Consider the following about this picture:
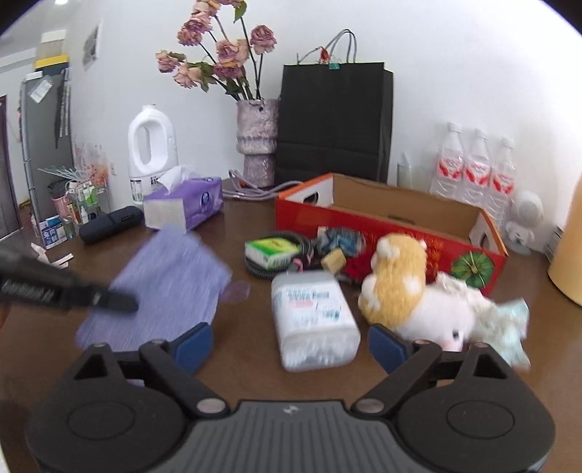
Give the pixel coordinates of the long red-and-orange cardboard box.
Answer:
(384,230)

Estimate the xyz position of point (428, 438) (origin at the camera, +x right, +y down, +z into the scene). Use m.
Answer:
(0.028, 0.036, 0.041)

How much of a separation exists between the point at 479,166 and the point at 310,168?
373 millimetres

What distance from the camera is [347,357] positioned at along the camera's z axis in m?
0.207

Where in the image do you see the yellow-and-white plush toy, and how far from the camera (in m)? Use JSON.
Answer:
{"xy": [403, 287], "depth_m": 0.217}

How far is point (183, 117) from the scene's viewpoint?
0.856 m

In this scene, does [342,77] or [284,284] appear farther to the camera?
[342,77]

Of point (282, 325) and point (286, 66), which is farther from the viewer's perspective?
point (286, 66)

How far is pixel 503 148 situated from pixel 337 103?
367mm

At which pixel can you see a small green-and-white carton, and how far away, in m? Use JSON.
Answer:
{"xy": [272, 249], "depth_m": 0.335}

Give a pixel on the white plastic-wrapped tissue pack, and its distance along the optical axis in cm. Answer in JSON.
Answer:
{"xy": [313, 320], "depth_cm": 20.5}

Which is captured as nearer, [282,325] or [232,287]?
[282,325]

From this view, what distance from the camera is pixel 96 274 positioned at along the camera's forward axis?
320 millimetres

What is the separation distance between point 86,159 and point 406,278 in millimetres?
2160

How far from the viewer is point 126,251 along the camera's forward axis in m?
0.378

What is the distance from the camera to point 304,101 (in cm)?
52.2

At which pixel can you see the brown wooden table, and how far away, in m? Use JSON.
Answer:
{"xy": [236, 366], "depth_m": 0.210}

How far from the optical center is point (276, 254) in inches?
12.61

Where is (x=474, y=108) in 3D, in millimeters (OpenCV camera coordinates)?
(394, -331, 413)

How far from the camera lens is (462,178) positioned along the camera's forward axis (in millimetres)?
464

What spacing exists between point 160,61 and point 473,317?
0.859 m

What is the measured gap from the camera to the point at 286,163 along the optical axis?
60.9 cm

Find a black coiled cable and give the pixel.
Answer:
(261, 270)
